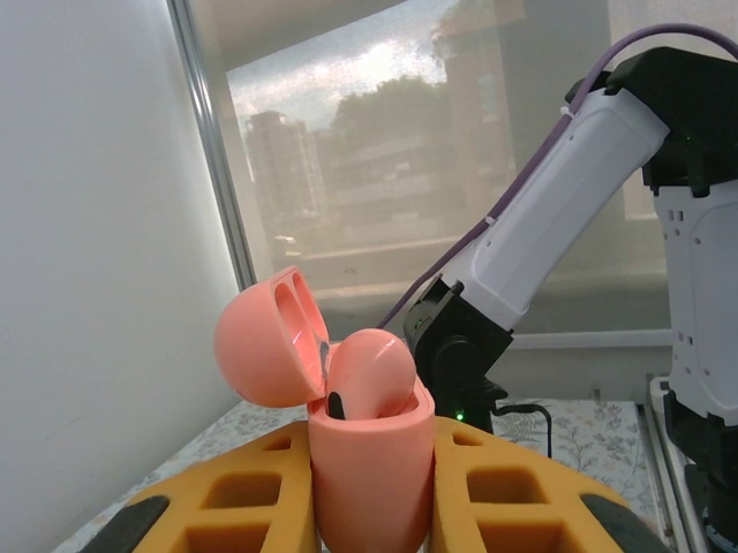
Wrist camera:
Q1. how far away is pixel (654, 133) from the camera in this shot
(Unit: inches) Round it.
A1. 12 in

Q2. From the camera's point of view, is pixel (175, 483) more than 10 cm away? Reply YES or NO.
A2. NO

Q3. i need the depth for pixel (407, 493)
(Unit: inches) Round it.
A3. 3 in

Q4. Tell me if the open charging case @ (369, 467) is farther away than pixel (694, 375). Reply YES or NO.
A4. NO

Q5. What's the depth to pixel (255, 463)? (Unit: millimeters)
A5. 74 mm

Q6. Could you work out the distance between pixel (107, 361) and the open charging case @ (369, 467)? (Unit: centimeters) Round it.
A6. 78 cm

